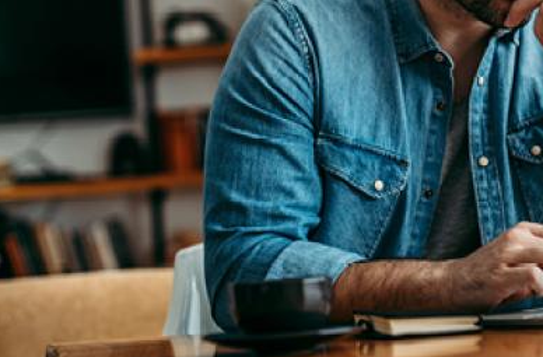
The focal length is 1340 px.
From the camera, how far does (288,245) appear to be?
4.32 feet

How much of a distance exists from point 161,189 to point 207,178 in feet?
16.1

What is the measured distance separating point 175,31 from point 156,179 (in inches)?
26.4

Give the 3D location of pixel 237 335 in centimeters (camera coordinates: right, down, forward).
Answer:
(-3, 12, 105)

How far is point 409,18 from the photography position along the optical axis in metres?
1.60

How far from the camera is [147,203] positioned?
642 cm

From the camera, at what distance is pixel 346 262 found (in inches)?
51.4

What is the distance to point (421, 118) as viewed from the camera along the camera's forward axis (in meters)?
1.56

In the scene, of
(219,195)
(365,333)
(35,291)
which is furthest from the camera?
(35,291)

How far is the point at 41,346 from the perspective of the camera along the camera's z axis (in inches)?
85.7

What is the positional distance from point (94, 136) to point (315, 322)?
17.9 ft

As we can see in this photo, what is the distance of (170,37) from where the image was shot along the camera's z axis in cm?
607

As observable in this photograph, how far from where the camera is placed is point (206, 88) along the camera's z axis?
6.38m

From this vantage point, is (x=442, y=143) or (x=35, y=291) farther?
(x=35, y=291)

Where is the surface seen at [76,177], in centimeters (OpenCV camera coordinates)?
(-89, -1, 627)

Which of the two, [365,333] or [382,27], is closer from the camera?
[365,333]

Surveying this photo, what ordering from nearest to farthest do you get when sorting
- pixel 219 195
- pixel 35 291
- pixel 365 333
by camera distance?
pixel 365 333 < pixel 219 195 < pixel 35 291

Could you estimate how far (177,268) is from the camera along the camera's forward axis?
68.6 inches

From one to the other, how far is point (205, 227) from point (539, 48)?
50 cm

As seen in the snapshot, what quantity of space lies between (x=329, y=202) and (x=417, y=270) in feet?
0.82

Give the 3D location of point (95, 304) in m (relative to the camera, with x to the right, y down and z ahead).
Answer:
(-0.28, 0.20, 2.18)

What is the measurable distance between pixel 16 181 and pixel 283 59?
4.80 m
